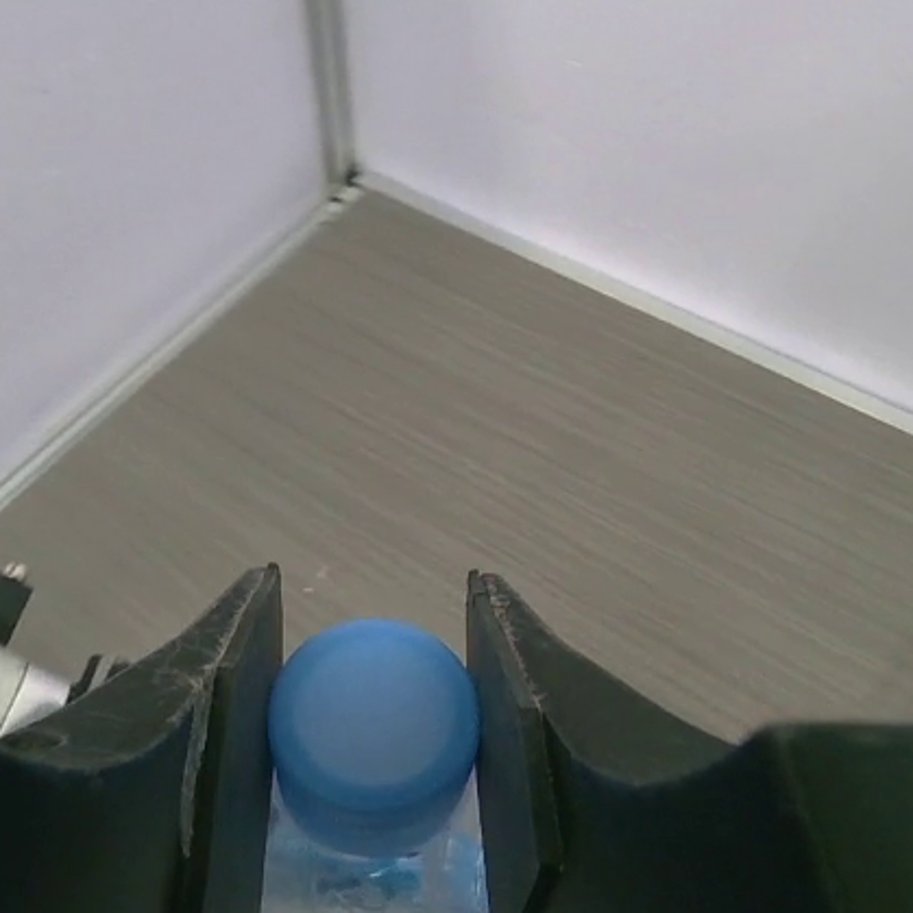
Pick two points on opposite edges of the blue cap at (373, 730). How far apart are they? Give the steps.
True size ≈ 3.5 cm
Edge pixels: (373, 619), (373, 855)
Size in pixels = 855 - 619 = 236 px
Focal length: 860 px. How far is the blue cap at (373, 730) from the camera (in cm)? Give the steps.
Depth = focal length * true size / size in pixels = 860 * 3.5 / 236 = 12.8 cm
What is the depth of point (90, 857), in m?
0.053
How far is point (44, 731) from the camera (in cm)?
7.9
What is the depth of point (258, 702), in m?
0.115
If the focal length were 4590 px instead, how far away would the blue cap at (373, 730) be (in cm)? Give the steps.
Depth = focal length * true size / size in pixels = 4590 * 3.5 / 236 = 68.1 cm
